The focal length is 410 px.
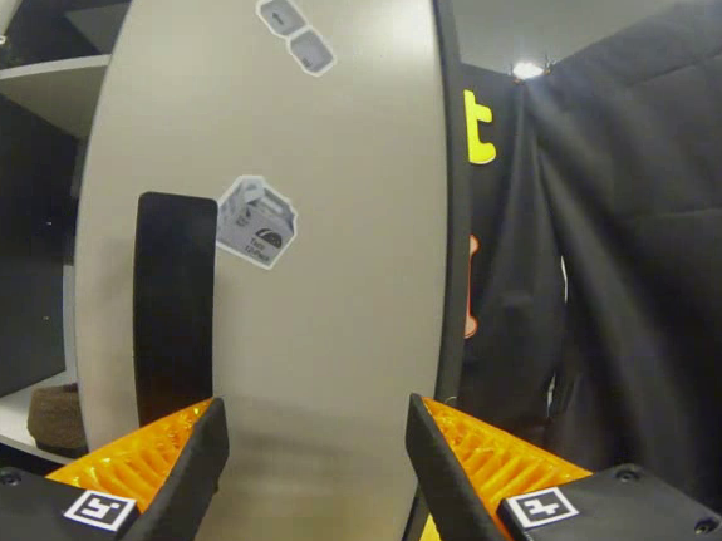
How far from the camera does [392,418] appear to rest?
0.961 ft

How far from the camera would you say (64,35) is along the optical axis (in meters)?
0.348

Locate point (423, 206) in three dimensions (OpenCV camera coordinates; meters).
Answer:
(0.048, -0.054, 0.295)

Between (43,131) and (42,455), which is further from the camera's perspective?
(43,131)

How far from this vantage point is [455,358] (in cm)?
30.5

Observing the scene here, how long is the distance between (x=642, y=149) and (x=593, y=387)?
2.184 feet

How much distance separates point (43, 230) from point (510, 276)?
42.21 inches

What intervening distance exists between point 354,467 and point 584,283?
0.885m

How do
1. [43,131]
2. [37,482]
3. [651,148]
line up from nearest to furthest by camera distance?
1. [37,482]
2. [43,131]
3. [651,148]

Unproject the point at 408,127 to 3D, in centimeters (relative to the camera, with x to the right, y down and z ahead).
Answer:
(3.9, -12.4, 29.1)

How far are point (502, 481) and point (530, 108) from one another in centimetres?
131.9

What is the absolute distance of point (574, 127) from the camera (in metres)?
0.949

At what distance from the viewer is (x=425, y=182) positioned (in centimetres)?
29.5

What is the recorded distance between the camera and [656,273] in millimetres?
724

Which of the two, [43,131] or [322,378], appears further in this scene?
[43,131]

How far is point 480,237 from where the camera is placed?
108.4 centimetres

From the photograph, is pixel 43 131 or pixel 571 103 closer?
pixel 43 131

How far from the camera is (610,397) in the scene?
805 millimetres

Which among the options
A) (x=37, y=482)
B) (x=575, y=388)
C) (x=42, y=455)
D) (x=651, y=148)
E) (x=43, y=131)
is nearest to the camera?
(x=37, y=482)

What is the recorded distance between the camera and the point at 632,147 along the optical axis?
77.0 cm

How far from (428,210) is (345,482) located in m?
0.253

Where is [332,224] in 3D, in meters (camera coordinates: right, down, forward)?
(-0.020, -0.036, 0.276)

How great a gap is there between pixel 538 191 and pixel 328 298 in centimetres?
100.9
